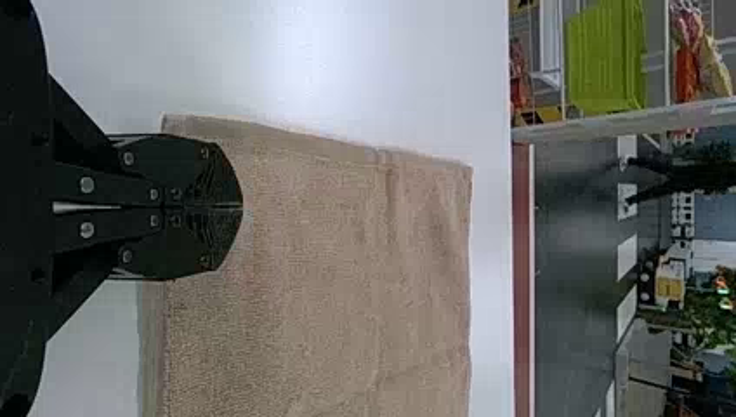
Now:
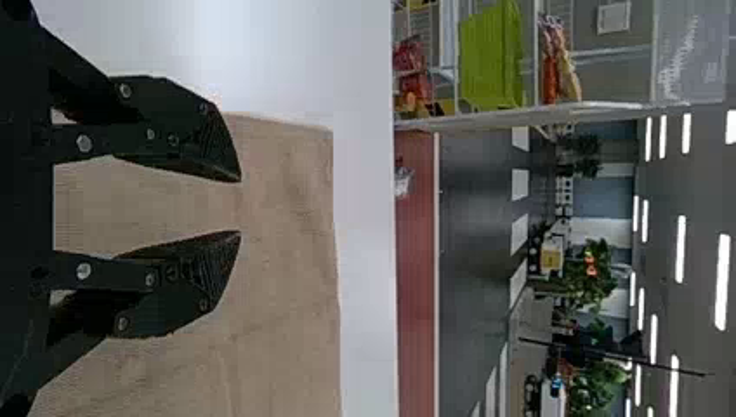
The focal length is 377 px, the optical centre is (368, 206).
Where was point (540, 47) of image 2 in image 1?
[672, 37]
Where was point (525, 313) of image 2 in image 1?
[635, 349]
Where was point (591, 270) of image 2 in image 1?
[725, 303]
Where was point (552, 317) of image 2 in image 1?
[671, 356]
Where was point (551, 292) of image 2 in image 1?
[669, 326]
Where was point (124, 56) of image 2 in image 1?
[243, 47]
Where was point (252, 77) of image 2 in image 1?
[367, 71]
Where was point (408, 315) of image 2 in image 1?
hidden
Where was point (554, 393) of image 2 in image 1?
out of view
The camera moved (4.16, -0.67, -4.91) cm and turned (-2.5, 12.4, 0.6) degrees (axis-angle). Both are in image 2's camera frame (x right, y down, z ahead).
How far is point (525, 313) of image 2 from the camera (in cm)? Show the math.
Same point in image 1: (635, 349)
Lens distortion: small
Without the rotation = (635, 349) rotated by (2.5, -12.4, -0.6) degrees = (526, 313)
Disparity in x = 526 - 525 = 1 px, too small to triangulate
Depth by eye ≈ 765.7 cm
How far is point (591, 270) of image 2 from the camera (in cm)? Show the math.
Same point in image 1: (725, 303)
Lens distortion: small
Without the rotation = (725, 303) rotated by (2.5, -12.4, -0.6) degrees = (593, 270)
Disparity in x = 593 - 591 = 2 px, too small to triangulate
Depth by eye ≈ 812.9 cm
